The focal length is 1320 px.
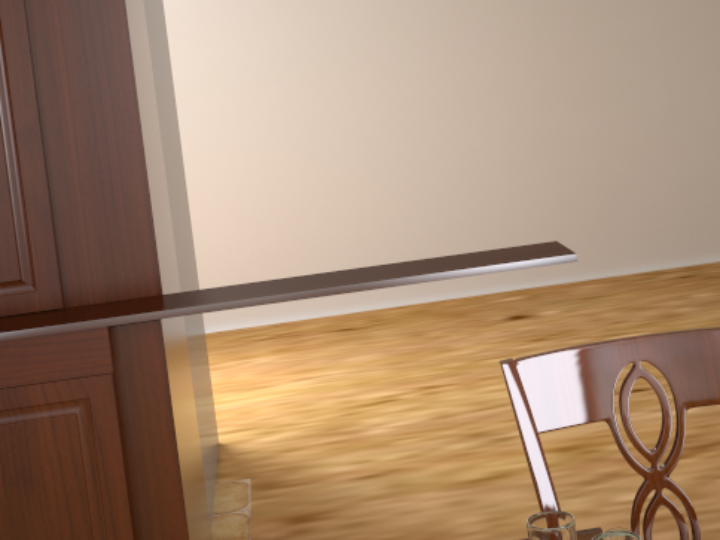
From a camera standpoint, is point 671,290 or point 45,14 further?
point 671,290

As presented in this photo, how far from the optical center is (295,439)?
4647 millimetres

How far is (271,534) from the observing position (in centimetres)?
381

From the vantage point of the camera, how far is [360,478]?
4.18m

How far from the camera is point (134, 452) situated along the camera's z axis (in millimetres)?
3053

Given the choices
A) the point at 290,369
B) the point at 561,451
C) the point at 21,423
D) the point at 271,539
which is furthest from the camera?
the point at 290,369

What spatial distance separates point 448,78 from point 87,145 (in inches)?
142

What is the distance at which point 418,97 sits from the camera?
6450 mm

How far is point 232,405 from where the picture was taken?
17.0ft

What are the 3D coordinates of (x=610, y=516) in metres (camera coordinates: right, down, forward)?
(0.67, 0.65, 3.63)

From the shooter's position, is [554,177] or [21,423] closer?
[21,423]

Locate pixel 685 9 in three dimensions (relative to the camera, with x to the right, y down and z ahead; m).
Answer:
(1.63, -1.30, 6.48)

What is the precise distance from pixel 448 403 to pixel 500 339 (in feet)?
2.91

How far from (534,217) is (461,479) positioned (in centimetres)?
275

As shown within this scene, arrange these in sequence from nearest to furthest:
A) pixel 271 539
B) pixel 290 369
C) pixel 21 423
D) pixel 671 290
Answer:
pixel 21 423
pixel 271 539
pixel 290 369
pixel 671 290

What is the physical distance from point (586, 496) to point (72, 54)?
1.89 metres

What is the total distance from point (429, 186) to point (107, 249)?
3.58 metres

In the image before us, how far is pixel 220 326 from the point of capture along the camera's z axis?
6.56 meters

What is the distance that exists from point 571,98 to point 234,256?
6.06ft

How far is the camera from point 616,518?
3611 millimetres

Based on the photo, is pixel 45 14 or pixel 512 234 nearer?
pixel 45 14

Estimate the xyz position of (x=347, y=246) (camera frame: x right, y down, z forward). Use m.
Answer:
(-0.06, -0.12, 6.54)

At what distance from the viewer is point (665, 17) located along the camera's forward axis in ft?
21.3
